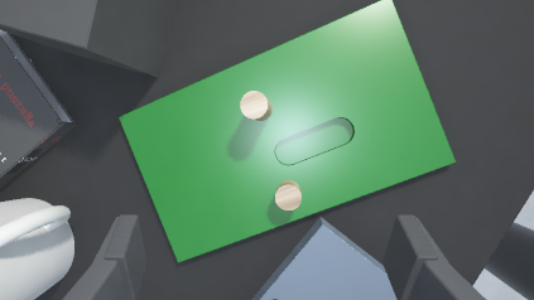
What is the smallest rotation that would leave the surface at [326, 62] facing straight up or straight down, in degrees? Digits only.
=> 0
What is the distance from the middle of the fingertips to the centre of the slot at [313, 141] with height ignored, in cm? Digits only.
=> 3.9
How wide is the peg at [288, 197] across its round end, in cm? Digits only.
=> 1.6
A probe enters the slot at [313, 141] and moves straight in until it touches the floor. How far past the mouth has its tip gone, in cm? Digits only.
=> 0.8
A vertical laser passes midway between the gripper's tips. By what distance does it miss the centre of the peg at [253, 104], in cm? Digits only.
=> 5.5
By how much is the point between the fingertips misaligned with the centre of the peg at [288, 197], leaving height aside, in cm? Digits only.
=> 0.6
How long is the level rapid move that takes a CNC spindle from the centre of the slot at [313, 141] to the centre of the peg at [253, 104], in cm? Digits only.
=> 4.1
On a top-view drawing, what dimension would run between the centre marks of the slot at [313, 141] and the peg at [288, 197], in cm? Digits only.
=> 3.7
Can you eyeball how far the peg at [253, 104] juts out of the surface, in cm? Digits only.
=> 4.2
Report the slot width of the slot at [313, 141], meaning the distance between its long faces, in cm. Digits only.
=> 1.8
